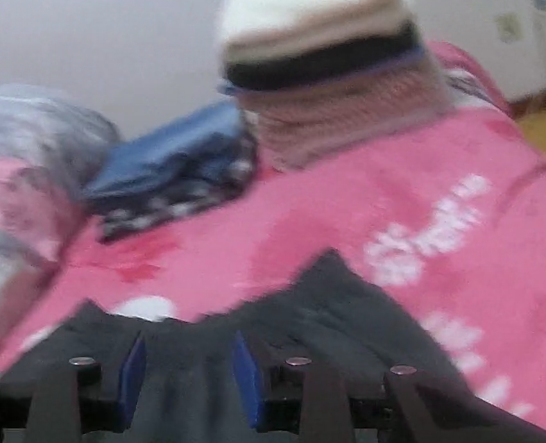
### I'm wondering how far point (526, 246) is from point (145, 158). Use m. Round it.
0.52 meters

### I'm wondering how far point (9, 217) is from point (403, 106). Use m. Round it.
0.54 meters

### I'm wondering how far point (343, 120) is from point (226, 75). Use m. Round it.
0.15 meters

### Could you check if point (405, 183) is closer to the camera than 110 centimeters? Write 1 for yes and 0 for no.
1

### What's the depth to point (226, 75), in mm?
551 millimeters

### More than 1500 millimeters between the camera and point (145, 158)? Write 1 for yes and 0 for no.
0

